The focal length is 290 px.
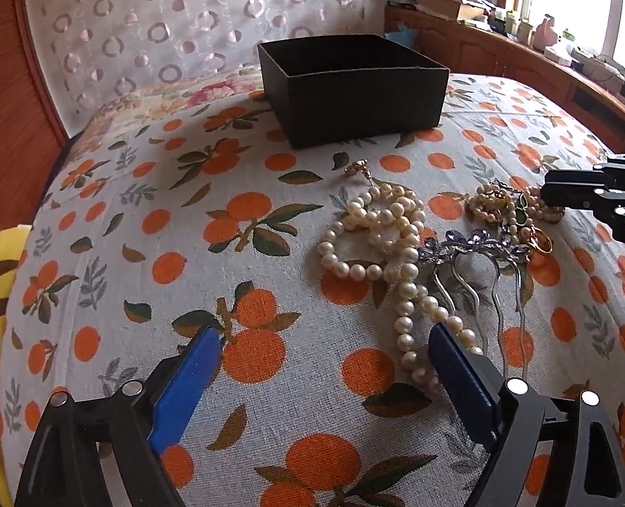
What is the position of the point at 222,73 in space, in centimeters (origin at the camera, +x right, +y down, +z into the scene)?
(-40.9, -79.1, 107.1)

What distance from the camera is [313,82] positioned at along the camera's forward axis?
16.0 cm

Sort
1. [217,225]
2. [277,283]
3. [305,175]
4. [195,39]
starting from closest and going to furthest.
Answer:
[277,283]
[217,225]
[305,175]
[195,39]

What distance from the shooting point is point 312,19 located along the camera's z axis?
1.526 metres

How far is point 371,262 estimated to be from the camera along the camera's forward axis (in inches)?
5.45

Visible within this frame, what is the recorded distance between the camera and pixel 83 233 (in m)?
0.166

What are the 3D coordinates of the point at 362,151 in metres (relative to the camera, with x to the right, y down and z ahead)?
(0.035, -0.073, 0.197)

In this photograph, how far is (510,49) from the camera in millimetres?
901

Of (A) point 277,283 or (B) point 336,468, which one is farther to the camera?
(A) point 277,283

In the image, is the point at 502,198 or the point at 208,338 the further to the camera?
the point at 502,198

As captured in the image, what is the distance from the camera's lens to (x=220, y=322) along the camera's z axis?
12.5 centimetres

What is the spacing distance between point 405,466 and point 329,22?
7.375 feet

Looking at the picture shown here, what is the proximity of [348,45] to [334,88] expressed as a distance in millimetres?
135

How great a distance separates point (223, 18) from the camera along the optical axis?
4.463 feet

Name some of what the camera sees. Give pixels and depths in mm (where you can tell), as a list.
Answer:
- pearl strand [401,276]
- bedspread [278,405]: 103 mm
- black box [364,101]: 180 mm

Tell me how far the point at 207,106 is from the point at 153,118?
0.826m

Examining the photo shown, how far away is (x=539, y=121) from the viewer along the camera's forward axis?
0.245m

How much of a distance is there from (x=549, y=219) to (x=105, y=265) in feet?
0.955
